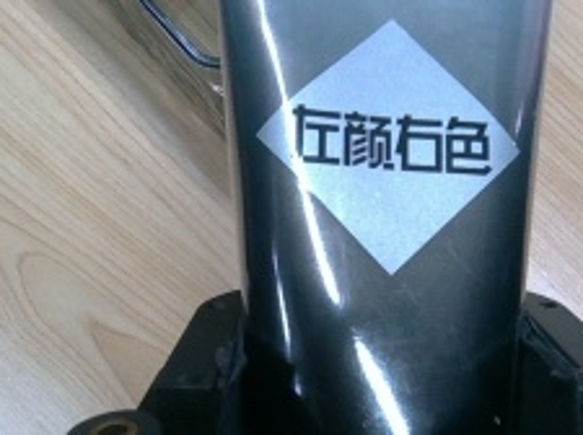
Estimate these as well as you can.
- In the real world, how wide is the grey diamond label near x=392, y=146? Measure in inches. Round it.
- 1 in
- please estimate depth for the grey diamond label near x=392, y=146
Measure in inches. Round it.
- 3 in
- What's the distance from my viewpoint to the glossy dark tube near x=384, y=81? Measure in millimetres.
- 72 mm
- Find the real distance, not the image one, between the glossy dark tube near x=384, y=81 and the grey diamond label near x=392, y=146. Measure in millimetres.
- 8 mm
